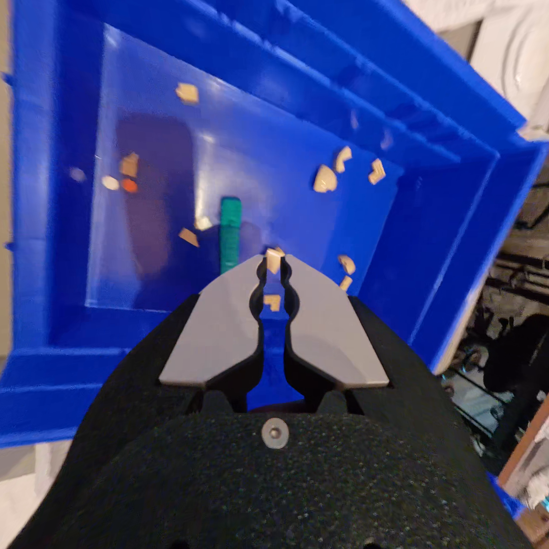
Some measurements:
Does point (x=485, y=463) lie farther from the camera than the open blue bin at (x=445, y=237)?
yep

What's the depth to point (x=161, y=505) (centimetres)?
about 4.0 cm

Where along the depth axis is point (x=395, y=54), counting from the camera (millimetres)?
about 113 mm

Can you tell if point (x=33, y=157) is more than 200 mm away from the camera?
nope

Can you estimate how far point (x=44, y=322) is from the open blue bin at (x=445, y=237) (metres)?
about 0.295 m

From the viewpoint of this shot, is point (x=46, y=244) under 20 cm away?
yep

